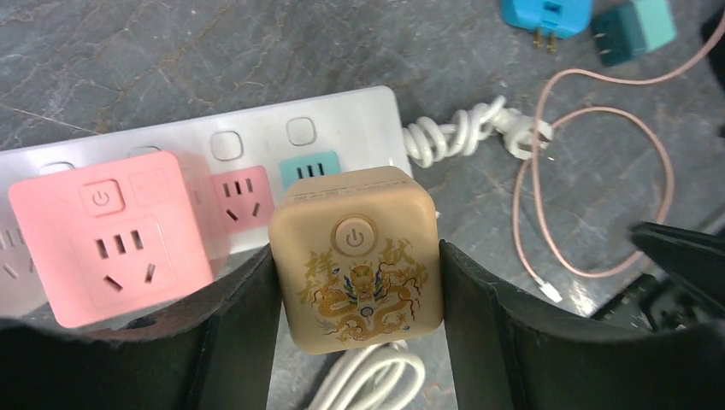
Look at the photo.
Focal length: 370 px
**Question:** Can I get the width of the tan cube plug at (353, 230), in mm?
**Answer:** ~53 mm

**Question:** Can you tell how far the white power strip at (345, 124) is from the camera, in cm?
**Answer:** ~21.9 cm

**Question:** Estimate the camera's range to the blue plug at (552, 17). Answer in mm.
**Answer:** ~264 mm

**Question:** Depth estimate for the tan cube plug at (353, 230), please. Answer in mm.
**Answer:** ~116 mm

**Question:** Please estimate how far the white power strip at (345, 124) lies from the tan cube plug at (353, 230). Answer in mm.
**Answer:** ~118 mm

